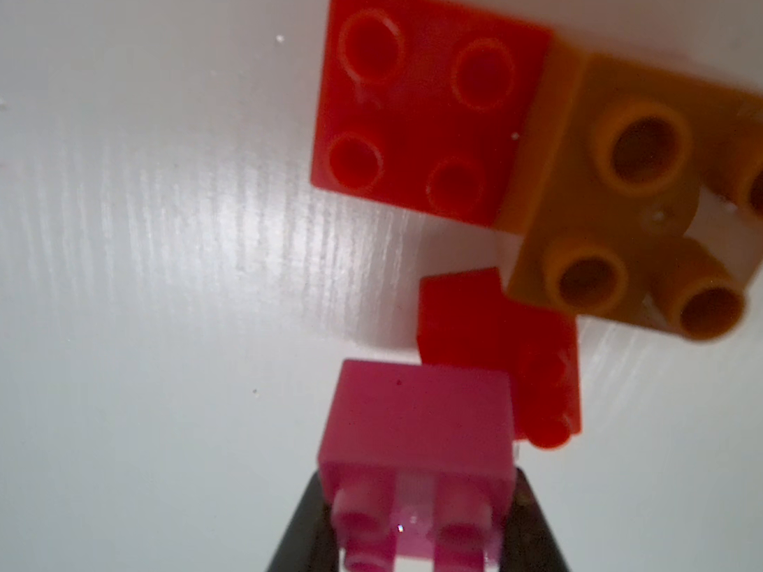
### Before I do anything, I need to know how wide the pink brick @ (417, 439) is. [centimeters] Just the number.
3.1

